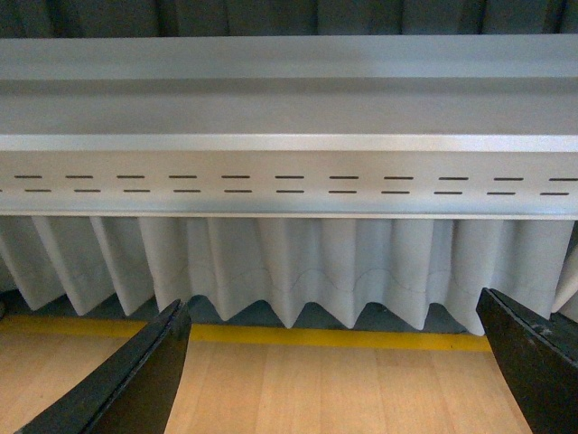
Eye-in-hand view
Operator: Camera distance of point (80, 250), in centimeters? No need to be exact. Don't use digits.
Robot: Seventy-eight centimetres
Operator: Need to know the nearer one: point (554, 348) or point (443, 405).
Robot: Point (554, 348)
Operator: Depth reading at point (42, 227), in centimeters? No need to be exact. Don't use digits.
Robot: Seventy-four centimetres
